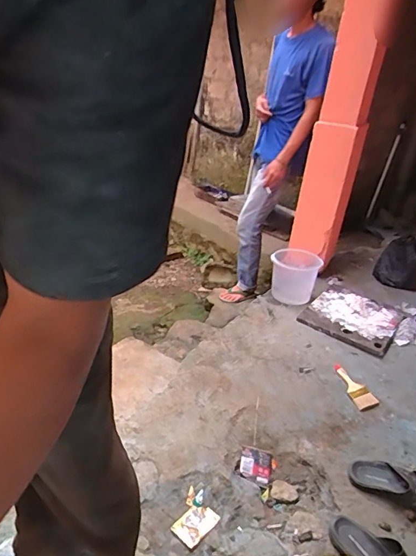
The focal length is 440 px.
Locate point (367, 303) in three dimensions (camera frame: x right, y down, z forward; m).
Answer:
(0.646, 0.104, 1.767)

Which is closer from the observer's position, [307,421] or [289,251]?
[307,421]

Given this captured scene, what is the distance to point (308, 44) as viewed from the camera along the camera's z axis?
83.43 inches

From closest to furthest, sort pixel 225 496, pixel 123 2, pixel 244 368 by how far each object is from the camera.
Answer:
pixel 123 2, pixel 225 496, pixel 244 368

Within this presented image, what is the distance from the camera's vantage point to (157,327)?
2.239 metres

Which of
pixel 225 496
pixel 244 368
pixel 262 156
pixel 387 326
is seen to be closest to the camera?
pixel 225 496

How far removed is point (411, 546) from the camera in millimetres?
944

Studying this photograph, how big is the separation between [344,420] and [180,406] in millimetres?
488

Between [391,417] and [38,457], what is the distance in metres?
1.220

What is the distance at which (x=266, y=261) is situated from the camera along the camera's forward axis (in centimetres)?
257.8

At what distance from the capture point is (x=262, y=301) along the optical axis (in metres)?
1.826

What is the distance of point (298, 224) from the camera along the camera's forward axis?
6.764 feet

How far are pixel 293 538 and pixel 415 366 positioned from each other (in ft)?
2.559

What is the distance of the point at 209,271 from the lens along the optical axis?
2.737 meters

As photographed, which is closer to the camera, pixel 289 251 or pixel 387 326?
pixel 387 326

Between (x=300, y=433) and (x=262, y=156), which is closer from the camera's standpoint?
(x=300, y=433)

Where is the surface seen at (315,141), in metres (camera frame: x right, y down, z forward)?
(0.455, -0.571, 1.888)

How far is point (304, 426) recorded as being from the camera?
124.2 cm

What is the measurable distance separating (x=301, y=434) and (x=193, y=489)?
0.350 meters

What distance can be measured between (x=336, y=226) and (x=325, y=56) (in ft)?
2.397

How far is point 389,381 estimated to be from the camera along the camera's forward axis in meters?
1.408

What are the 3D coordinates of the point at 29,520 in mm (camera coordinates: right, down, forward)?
(-279, 378, 653)

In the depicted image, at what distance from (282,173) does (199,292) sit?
2.898 ft
